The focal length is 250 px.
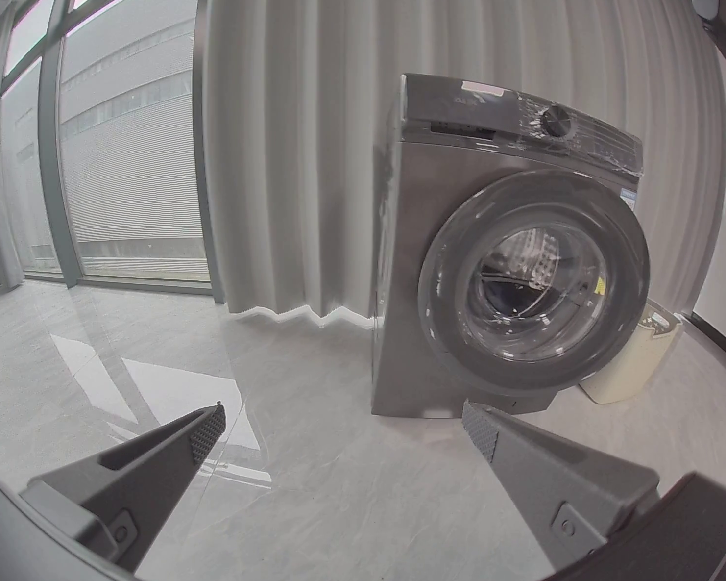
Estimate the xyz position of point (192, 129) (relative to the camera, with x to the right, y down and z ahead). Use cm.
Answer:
(-80.6, -77.4, 91.7)

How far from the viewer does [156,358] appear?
0.807 meters

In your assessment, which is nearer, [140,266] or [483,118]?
[483,118]

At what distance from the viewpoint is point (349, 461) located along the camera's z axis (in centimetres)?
58.3

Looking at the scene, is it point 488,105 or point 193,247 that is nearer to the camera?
point 488,105

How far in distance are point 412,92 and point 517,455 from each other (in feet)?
1.554

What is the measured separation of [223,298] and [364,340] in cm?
75.9

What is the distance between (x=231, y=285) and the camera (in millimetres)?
1060

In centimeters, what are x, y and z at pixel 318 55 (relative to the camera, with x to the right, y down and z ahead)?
(-13.6, -81.2, 66.0)

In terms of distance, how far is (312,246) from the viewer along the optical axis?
1.016 meters

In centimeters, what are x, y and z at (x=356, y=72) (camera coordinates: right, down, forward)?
(-0.6, -76.5, 71.6)

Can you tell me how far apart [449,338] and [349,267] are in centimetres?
63.1

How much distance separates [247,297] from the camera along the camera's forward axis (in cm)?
112.1

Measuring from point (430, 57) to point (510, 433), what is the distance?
3.474 ft

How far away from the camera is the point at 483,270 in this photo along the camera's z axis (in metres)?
0.548

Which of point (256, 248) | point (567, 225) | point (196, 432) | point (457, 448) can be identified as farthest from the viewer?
point (256, 248)

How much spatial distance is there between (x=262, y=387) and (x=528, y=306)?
0.822m

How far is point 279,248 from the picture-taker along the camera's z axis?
3.319 feet

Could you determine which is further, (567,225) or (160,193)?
(160,193)

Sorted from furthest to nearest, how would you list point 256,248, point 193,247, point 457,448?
point 193,247 > point 256,248 > point 457,448

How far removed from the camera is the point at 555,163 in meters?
0.387

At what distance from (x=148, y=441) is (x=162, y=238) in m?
1.637

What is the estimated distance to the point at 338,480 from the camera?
0.535 m
